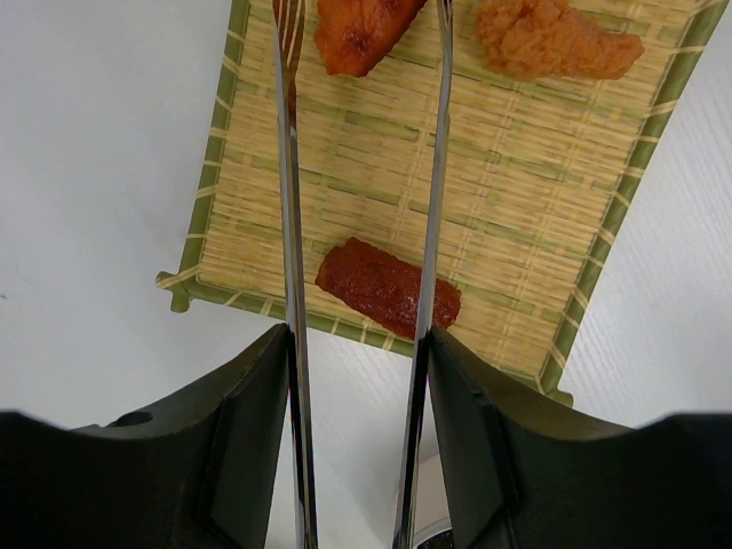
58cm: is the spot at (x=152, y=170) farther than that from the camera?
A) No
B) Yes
A

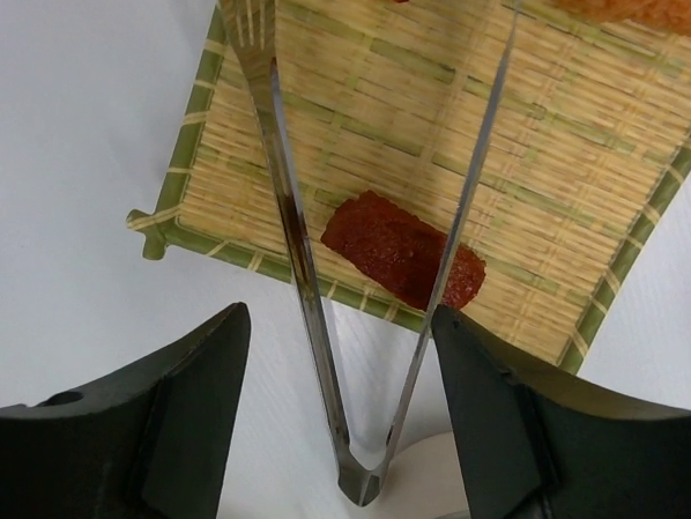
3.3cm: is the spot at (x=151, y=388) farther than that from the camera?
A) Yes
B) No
A

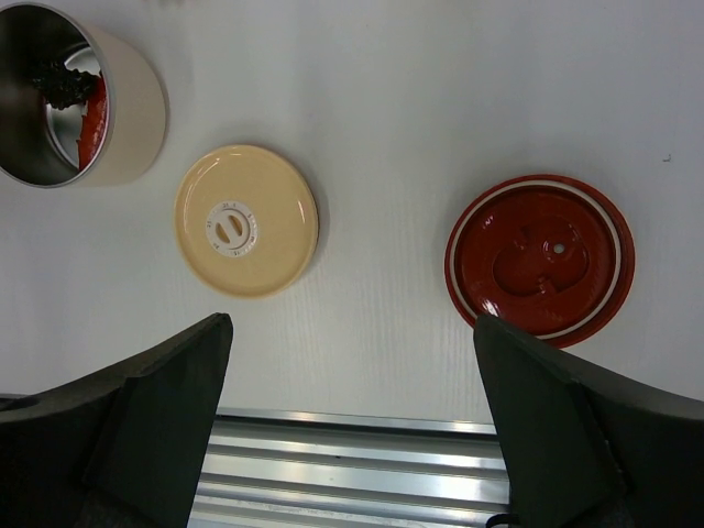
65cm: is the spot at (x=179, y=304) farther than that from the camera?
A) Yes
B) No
B

